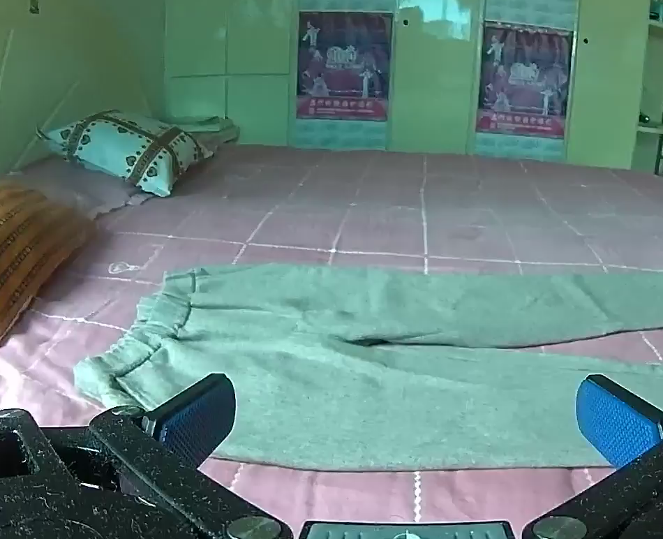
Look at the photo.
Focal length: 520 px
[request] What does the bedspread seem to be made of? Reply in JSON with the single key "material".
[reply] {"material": "fabric"}
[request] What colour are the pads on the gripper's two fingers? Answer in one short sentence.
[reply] The pads are blue.
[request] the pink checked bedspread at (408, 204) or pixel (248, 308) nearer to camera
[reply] pixel (248, 308)
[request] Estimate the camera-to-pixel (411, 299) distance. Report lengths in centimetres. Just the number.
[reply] 68.2
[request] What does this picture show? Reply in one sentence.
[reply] A pair of pants lies spread out on a bed with pillows at the left and posters on the cabinets behind, seen from above a black gripper.
